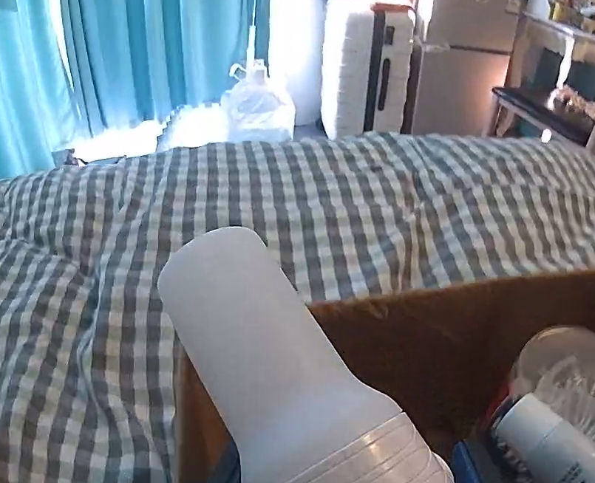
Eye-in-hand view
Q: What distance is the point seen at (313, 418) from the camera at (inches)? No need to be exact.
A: 3 inches.
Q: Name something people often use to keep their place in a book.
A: A bookmark
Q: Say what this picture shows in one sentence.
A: It shows a white, rounded object and an open cardboard box in front of a checked bed in a room with turquoise curtains.
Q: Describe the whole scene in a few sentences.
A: A bed with a grey-and-white checked cover fills the middle of the view, with an open cardboard box of assorted items in front of it. A smooth white object with a rounded end sticks up over the box. Behind the bed are turquoise curtains, a large clear water container, a white suitcase and a silvery fridge-like appliance.
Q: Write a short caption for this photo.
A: An open box of odds and ends beside a checked bed.
